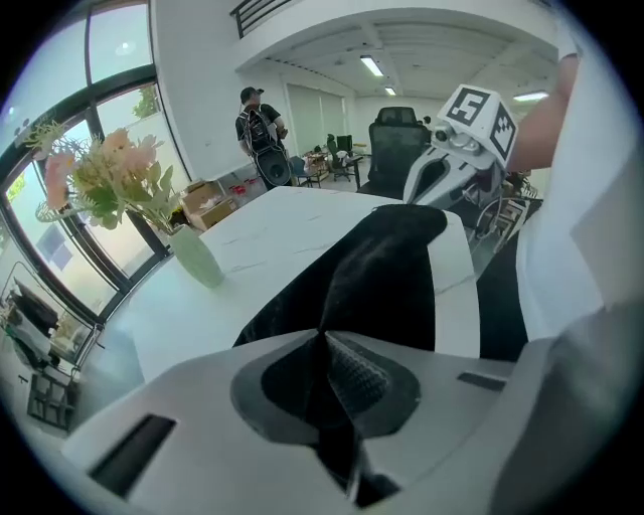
The z-distance from the camera to point x=193, y=342 is 180 mm.
Measured from the camera, point x=265, y=245 is 335 mm away.
The depth of point x=272, y=238 is 350 mm.
The image puts point x=205, y=325 at a depth of 203 mm.
